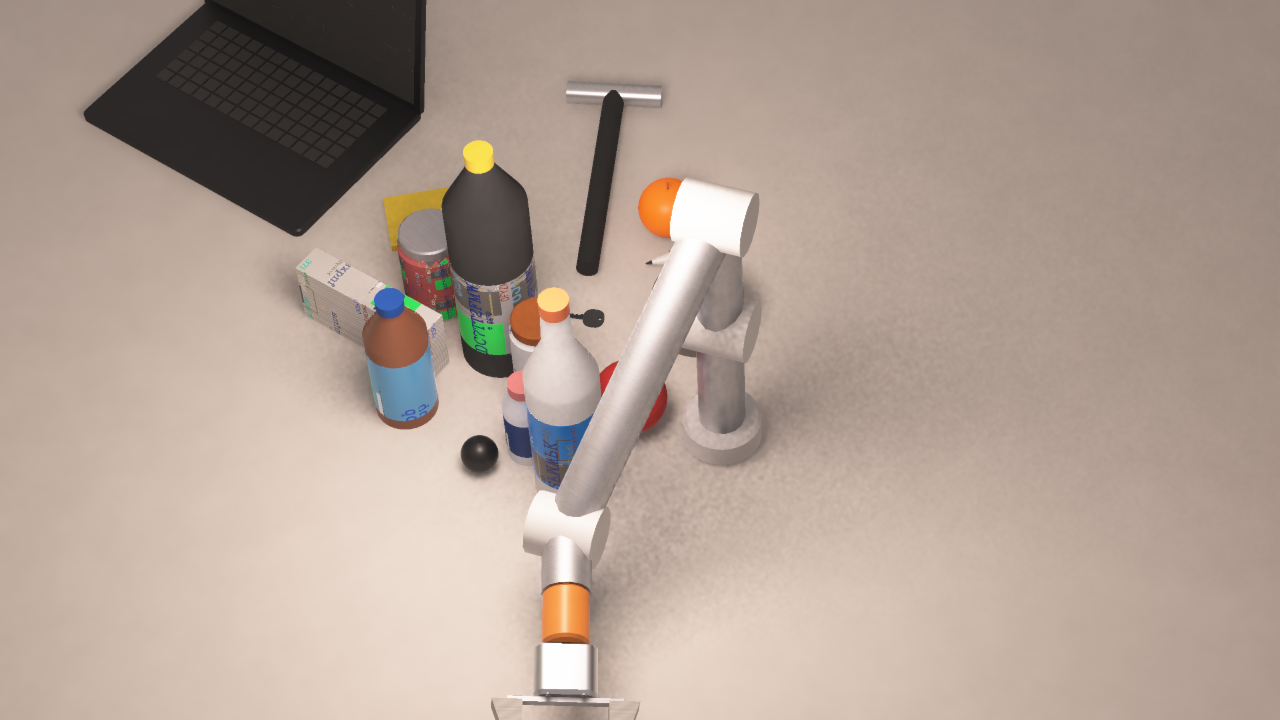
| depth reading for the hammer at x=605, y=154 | 10.0 feet |
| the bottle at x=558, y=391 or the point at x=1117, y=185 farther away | the point at x=1117, y=185 |
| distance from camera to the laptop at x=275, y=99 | 10.3 feet |
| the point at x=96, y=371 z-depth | 9.5 feet |
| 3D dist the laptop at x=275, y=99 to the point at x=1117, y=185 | 3.2 feet |
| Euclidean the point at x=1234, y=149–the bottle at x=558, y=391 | 3.0 feet |
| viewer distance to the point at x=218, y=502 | 9.2 feet |
